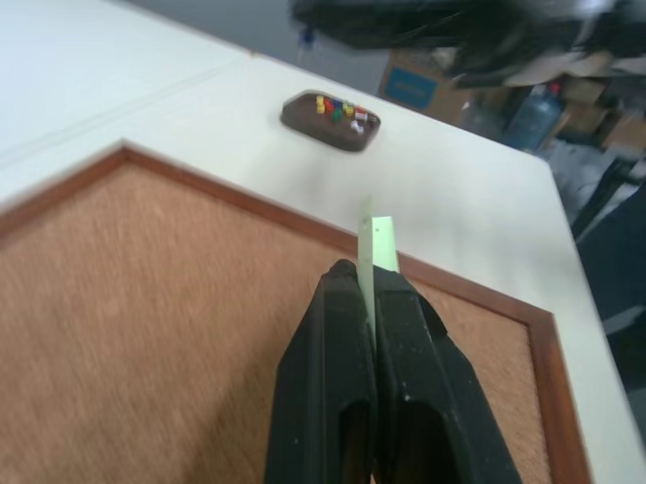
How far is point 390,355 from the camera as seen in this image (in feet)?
0.203

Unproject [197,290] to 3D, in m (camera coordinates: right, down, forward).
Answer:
(-0.058, 0.021, 0.186)

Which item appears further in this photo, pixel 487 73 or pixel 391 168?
pixel 391 168

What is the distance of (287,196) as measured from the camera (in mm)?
283

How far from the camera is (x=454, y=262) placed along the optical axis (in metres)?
0.271

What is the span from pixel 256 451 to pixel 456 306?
0.453 feet

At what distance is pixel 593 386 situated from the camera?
214 mm

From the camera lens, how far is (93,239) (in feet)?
0.634

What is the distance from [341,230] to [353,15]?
12.8cm

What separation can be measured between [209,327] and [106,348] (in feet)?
0.132

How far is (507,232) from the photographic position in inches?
12.84

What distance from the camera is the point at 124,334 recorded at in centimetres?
16.0

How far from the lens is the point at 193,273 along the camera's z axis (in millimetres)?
194

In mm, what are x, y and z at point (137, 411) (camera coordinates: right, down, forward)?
(-65, 58, 139)

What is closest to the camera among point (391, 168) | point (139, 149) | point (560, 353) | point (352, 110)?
point (560, 353)

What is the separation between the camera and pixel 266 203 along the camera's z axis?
252 mm

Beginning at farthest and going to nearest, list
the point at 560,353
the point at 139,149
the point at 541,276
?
the point at 541,276 → the point at 139,149 → the point at 560,353

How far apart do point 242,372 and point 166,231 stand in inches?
3.65

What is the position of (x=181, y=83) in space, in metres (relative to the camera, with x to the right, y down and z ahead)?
(-0.140, -0.163, 0.392)

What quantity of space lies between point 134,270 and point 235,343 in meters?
0.061

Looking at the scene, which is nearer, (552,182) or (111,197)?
(111,197)

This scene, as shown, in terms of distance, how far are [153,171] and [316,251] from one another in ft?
0.377

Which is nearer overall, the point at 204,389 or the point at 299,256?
the point at 204,389
